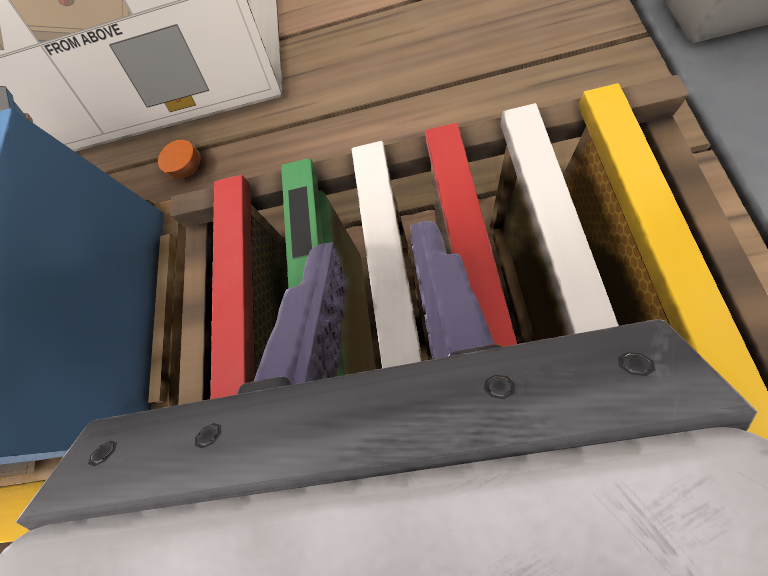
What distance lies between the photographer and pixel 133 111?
1.313ft

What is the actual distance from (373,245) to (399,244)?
1.3 centimetres

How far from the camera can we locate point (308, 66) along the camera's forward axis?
409mm

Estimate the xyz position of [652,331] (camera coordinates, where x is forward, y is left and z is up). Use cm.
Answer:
(6.0, -4.4, -0.7)

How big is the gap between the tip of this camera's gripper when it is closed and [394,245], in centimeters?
3.2

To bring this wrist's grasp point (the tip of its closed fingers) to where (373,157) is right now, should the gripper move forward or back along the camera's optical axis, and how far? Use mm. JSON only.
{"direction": "forward", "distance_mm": 50}

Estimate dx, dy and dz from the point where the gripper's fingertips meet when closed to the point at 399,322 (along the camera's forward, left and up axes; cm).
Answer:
(1.8, -1.0, -3.0)

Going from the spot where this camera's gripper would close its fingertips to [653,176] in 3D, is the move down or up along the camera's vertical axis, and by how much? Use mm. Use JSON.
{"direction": "up", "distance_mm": 38}

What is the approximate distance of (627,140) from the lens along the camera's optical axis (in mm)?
179

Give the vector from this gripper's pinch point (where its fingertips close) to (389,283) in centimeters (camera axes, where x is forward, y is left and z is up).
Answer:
(2.5, -0.6, -1.2)

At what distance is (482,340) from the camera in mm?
85

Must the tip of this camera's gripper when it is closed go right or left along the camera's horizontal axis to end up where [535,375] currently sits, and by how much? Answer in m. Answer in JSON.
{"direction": "right", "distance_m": 0.027}

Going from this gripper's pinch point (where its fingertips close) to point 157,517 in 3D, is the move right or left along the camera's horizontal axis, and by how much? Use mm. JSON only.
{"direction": "left", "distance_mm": 30}

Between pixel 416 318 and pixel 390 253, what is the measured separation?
97 millimetres

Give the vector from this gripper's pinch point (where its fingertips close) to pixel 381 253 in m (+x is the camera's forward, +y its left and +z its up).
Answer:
(0.030, -0.002, 0.003)

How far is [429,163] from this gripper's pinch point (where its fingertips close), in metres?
0.090

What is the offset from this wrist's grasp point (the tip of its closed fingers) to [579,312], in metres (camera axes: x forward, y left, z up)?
(0.006, -0.087, -0.025)

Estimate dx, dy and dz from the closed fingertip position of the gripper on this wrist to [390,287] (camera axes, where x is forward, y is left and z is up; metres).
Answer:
(0.024, -0.006, -0.014)

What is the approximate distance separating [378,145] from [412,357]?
11.8 centimetres

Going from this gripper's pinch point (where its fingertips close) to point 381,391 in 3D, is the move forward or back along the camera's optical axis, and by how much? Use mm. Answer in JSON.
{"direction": "back", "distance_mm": 89}
